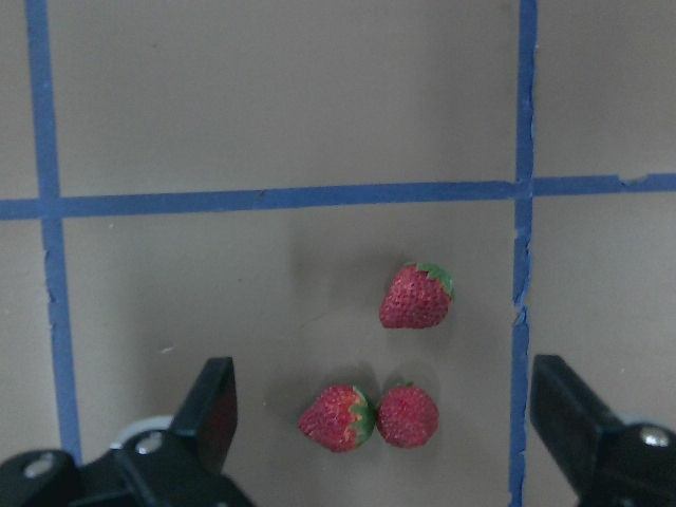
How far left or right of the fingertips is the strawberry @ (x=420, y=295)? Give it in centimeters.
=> For the strawberry @ (x=420, y=295): 2.2 cm to the right.
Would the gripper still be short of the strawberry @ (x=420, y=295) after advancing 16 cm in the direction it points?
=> no
